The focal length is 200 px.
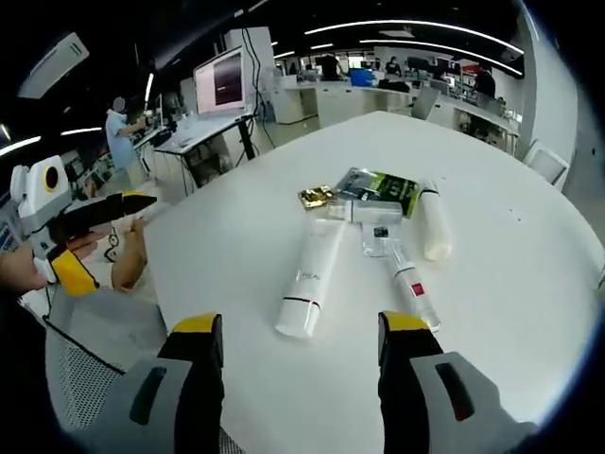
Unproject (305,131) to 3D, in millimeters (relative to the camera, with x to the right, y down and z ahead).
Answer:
(101, -1552, 2987)

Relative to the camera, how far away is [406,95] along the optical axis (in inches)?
66.17

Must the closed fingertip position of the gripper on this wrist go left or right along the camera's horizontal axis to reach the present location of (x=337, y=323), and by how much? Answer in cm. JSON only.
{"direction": "right", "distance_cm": 3.1}

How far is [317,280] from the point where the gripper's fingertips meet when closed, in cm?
9.4

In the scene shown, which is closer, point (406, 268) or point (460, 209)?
point (406, 268)

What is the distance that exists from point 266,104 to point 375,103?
231.6 cm

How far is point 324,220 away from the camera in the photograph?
326 millimetres

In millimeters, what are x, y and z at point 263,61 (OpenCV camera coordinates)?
(-797, -3668, 3215)

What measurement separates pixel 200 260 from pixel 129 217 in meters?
0.585

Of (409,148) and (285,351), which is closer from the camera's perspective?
(285,351)

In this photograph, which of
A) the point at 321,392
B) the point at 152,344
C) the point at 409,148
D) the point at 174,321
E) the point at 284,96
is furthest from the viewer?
the point at 284,96

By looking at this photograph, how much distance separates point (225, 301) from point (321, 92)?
3.018 meters

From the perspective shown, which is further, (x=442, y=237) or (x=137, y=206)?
(x=442, y=237)

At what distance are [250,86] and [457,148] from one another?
71.7cm

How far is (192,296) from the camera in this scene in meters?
0.255

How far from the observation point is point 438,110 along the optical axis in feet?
4.681

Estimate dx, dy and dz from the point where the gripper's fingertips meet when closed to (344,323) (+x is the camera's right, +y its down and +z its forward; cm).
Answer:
(4.0, 5.2, 7.7)

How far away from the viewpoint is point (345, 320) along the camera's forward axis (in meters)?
0.207

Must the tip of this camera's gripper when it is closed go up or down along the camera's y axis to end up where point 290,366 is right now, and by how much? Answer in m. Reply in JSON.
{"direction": "down", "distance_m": 0.092}

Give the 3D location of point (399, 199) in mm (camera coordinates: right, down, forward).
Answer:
(187, -54, 340)

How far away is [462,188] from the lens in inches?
13.33

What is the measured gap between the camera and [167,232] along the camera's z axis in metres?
0.380

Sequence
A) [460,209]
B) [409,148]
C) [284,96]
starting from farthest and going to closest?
[284,96] > [409,148] > [460,209]

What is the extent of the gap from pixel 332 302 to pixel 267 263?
0.109m

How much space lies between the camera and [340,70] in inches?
149.60

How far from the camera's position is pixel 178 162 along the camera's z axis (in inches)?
54.86

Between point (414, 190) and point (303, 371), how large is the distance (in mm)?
370
